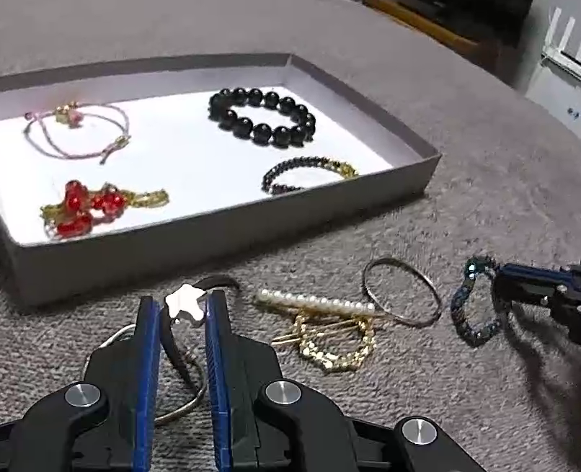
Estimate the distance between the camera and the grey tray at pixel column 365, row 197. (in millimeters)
276 mm
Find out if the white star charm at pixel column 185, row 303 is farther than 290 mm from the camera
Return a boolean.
false
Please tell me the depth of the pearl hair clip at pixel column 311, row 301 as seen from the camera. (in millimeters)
204 mm
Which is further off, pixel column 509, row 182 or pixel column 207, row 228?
pixel column 509, row 182
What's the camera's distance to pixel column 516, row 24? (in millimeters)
1291 mm
